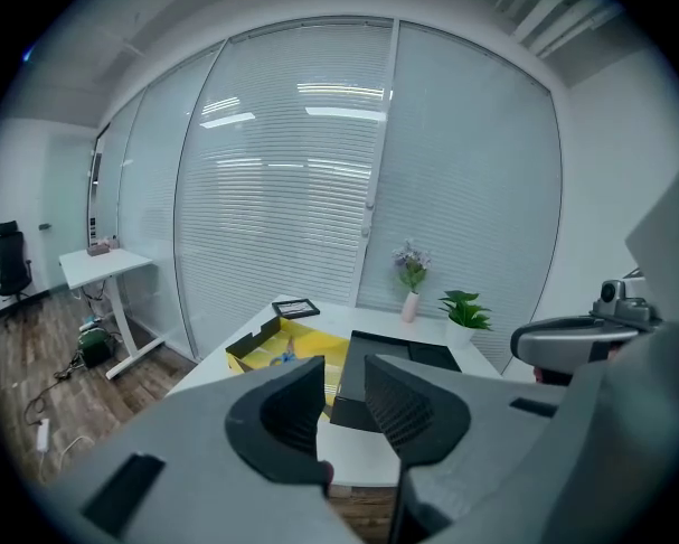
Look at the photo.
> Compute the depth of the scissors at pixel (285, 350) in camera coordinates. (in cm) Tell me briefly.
The depth is 40.7 cm.
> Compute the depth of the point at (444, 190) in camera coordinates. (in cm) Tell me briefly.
The depth is 59.3 cm.
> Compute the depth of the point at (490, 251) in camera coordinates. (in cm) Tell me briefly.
The depth is 61.5 cm.
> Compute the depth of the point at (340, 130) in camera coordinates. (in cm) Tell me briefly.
The depth is 59.0 cm.
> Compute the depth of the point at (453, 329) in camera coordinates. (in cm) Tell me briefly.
The depth is 48.4 cm.
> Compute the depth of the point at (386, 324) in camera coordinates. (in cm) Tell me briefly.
The depth is 62.6 cm.
